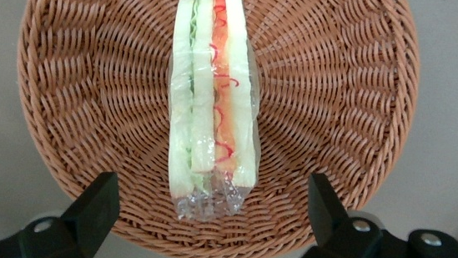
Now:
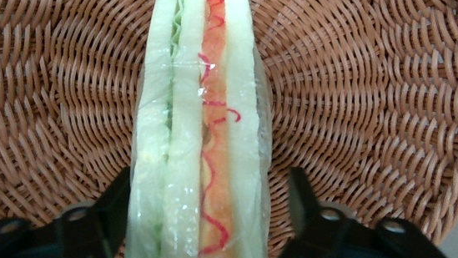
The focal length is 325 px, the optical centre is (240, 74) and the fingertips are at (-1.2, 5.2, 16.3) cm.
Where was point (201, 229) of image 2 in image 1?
[216, 148]
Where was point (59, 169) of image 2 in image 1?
[100, 139]
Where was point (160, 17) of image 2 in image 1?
[181, 20]
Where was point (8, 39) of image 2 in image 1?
[67, 39]
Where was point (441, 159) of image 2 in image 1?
[383, 120]
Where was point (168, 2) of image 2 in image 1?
[186, 10]
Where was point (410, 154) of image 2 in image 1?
[364, 119]
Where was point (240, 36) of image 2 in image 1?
[237, 32]
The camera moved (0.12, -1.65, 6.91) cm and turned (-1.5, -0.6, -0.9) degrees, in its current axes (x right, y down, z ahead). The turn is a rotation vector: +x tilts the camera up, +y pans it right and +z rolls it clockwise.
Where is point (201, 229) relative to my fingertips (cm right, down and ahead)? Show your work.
Same point in image 1: (216, 148)
Lens distortion: small
Corrected for the turn = (216, 148) rotated by (1.5, 0.6, 0.9) degrees = (218, 139)
Parallax in y = 139 - 229 = -90 px
Pixels from centre = 139 - 74 = 65 px
Depth = (focal length * move down - pixels from centre * move ahead) / parallax = (325 * (-1.65) - 65 * 6.91) / (-90) = (-536.25 - 449.15) / (-90) = -985.4 / (-90) = 10.9 cm
Right of the camera = (x - centre x) * depth / focal length = (201 - 240) * 10.9 / 325 = -1.3 cm
Down from the camera = (y - centre y) * depth / focal length = (229 - 74) * 10.9 / 325 = 5.2 cm
From the fingertips = (right, down, depth) - fingertips = (-1.3, 5.2, 10.9) - (-1.2, 5.2, 16.3) = (-0.1, 0.0, -5.4) cm
Between the fingers? no
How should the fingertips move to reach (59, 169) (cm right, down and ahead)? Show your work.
Same point in image 1: (100, 139)
Lens distortion: small
Corrected for the turn = (100, 139) rotated by (1.5, 0.6, 0.9) degrees = (104, 128)
Parallax in x = 104 - 59 = 45 px
Pixels from centre = 104 - 240 = -136 px
Depth = (focal length * move right - pixels from centre * move ahead) / parallax = (325 * 0.12 - (-136) * 6.91) / 45 = (39 - (-939.76)) / 45 = 978.76 / 45 = 21.8 cm
Right of the camera = (x - centre x) * depth / focal length = (59 - 240) * 21.8 / 325 = -12.1 cm
Down from the camera = (y - centre y) * depth / focal length = (169 - 74) * 21.8 / 325 = 6.4 cm
From the fingertips = (right, down, depth) - fingertips = (-12.1, 6.4, 21.8) - (-1.2, 5.2, 16.3) = (-10.9, 1.2, 5.5) cm
Between the fingers? no
